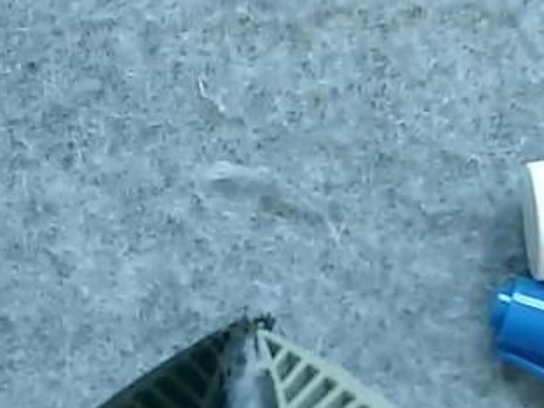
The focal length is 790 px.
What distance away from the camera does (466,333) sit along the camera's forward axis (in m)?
0.14

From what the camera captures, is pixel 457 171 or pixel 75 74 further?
pixel 75 74

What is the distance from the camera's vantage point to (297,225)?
0.15 metres

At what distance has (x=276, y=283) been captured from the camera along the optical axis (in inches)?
5.77

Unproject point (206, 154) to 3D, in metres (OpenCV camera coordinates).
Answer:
(-0.013, -0.010, 0.155)

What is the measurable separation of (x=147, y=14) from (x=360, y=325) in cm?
7.7

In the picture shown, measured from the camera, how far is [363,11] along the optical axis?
0.15 meters

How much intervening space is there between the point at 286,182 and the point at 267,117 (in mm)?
14

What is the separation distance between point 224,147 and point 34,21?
0.05 metres

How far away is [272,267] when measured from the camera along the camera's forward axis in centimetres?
14.7

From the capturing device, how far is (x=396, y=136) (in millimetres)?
148

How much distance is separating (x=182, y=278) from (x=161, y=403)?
0.142ft

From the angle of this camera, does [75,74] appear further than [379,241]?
Yes

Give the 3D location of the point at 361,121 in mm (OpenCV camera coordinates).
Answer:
(17, -16, 150)

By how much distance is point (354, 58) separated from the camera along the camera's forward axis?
0.501 ft

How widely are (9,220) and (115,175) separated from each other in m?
0.02

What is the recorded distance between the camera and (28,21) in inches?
6.67

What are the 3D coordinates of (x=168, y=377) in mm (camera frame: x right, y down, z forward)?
(-15, 26, 115)

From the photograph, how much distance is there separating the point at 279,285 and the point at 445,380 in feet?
0.11

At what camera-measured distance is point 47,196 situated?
160 millimetres
